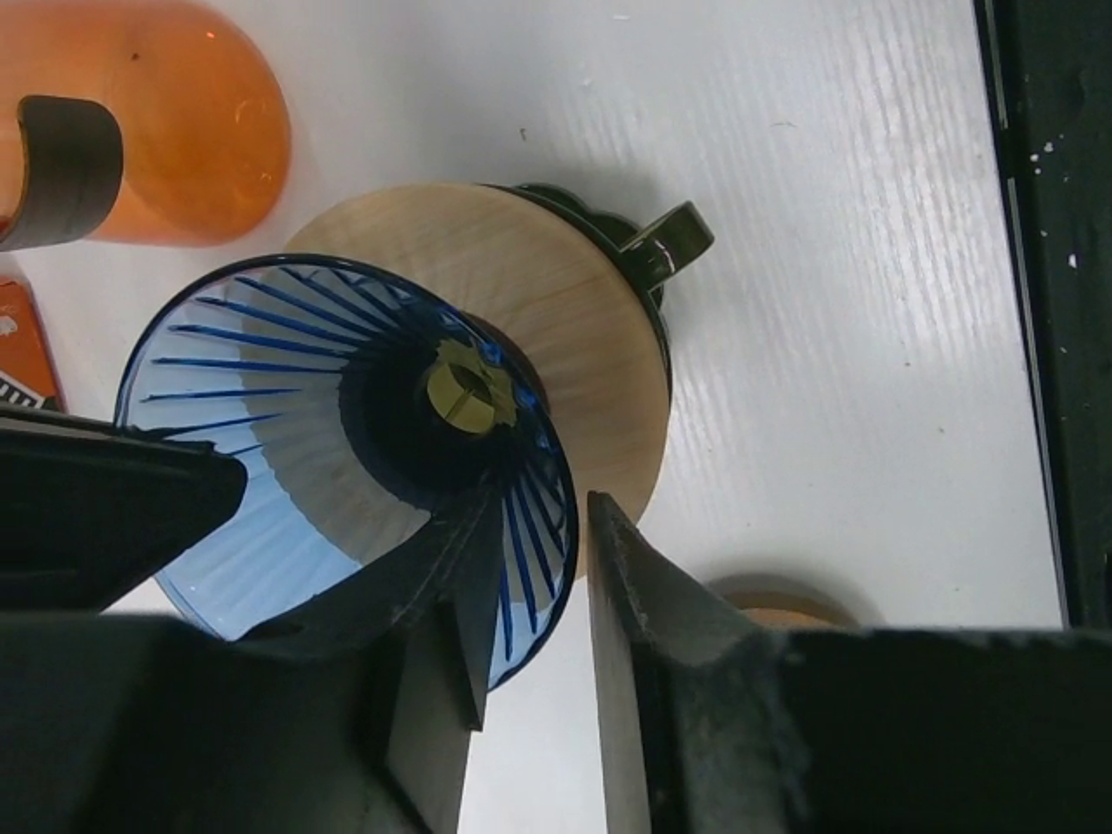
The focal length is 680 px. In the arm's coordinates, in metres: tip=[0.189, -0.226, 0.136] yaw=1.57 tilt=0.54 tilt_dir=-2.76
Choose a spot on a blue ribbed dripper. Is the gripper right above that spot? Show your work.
Blue ribbed dripper: pixel (261, 435)
Spot straight below the gripper: (569, 449)
Offset right in the image: about -0.069 m
Offset up in the image: about 0.008 m
Image right, in the arm's axes = (cos(yaw), sin(yaw)) = (cos(1.57), sin(1.57)) = (0.001, 1.000)
Image up, in the arm's axes = (-sin(yaw), cos(yaw)) = (-1.000, 0.001)
Move = offset right * image right + offset up * image up = -0.069 * (0.001, 1.000) + 0.008 * (-1.000, 0.001) = (-0.008, -0.069) m
Target = tip + move = (0.189, -0.226) + (-0.008, -0.069) = (0.181, -0.295) m
Distance to move = sqrt((-0.008)^2 + (-0.069)^2) = 0.069 m
Lined up (within 0.02 m)? 0.069 >= 0.02, so no
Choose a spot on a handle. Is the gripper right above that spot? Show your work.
Handle: pixel (669, 244)
Spot straight below the gripper: (569, 449)
Offset right in the image: about 0.019 m
Offset up in the image: about 0.047 m
Image right, in the arm's axes = (cos(yaw), sin(yaw)) = (cos(1.57), sin(1.57)) = (0.001, 1.000)
Image up, in the arm's axes = (-sin(yaw), cos(yaw)) = (-1.000, 0.001)
Move = offset right * image right + offset up * image up = 0.019 * (0.001, 1.000) + 0.047 * (-1.000, 0.001) = (-0.047, 0.019) m
Target = tip + move = (0.189, -0.226) + (-0.047, 0.019) = (0.142, -0.207) m
Distance to move = sqrt((-0.047)^2 + 0.019^2) = 0.051 m
Lined up (within 0.02 m)? 0.051 >= 0.02, so no
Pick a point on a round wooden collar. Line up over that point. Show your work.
Round wooden collar: pixel (556, 313)
Spot straight below the gripper: (569, 449)
Offset right in the image: about -0.004 m
Offset up in the image: about 0.034 m
Image right, in the arm's axes = (cos(yaw), sin(yaw)) = (cos(1.57), sin(1.57)) = (0.001, 1.000)
Image up, in the arm's axes = (-sin(yaw), cos(yaw)) = (-1.000, 0.001)
Move = offset right * image right + offset up * image up = -0.004 * (0.001, 1.000) + 0.034 * (-1.000, 0.001) = (-0.034, -0.004) m
Target = tip + move = (0.189, -0.226) + (-0.034, -0.004) = (0.155, -0.230) m
Distance to move = sqrt((-0.034)^2 + (-0.004)^2) = 0.034 m
Lined up before the move (within 0.02 m)? 0.034 >= 0.02, so no
